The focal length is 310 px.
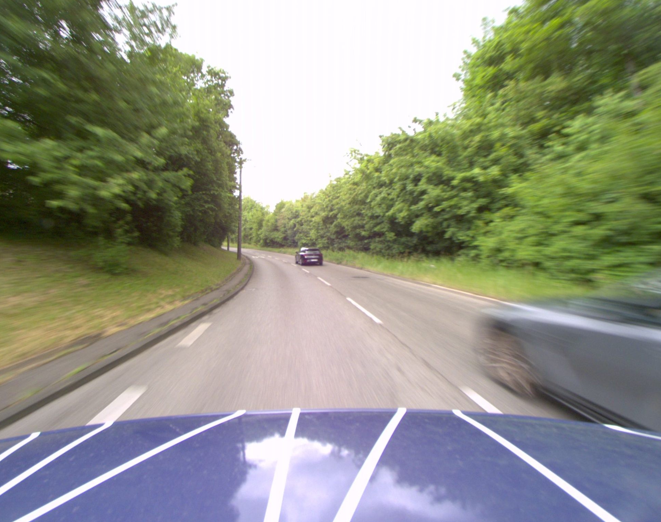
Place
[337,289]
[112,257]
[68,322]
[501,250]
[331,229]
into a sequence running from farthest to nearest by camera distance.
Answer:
[331,229], [337,289], [501,250], [112,257], [68,322]

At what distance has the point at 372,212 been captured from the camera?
19.7m

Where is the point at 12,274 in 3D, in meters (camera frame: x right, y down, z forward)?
(-6.86, 0.30, 6.01)

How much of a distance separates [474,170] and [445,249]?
4207 mm

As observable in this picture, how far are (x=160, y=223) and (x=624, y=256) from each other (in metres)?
14.3

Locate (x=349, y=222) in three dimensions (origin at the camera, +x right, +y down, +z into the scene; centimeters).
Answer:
(126, -290, 2361)

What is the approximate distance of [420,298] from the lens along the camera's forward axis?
991 cm

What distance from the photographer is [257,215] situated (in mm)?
73426

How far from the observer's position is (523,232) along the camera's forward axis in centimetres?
944

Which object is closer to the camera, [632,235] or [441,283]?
[632,235]

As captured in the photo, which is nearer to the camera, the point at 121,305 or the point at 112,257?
the point at 121,305

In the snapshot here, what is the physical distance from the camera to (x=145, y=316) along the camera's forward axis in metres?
6.44

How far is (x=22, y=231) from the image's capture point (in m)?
7.84

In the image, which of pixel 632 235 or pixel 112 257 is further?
pixel 112 257

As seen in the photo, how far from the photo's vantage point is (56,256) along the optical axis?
7.75 m

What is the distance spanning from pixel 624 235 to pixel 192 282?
11505 mm

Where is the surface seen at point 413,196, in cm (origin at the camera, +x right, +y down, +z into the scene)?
(395, -319, 1586)

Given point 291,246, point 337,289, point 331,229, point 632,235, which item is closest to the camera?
point 632,235

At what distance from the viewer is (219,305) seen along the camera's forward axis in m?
8.42

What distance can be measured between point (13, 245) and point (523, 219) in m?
14.6

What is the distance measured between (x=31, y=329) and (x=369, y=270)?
1540cm

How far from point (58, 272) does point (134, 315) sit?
9.25 feet

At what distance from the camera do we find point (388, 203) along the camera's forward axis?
708 inches
